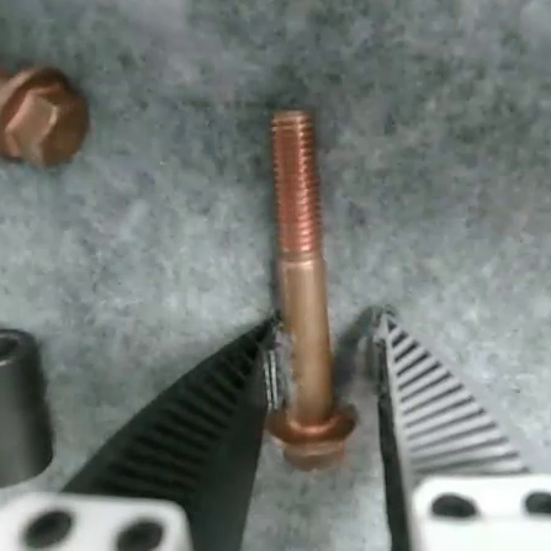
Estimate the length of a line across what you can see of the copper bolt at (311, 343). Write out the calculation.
Actual size ≈ 6.8 cm
Endpoints: (310, 467), (314, 147)
Apparent size = √((314 − 310)² + (467 − 147)²) = 320 px
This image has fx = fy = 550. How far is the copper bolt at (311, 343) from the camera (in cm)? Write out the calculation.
Depth = focal length × actual size / apparent size = 550 × 6.8 / 320 = 11.7 cm
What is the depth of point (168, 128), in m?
0.115
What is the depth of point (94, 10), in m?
0.109
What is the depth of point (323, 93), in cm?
10.7
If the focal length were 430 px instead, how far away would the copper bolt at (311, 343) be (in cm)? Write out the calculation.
Depth = focal length × actual size / apparent size = 430 × 6.8 / 320 = 9.1 cm
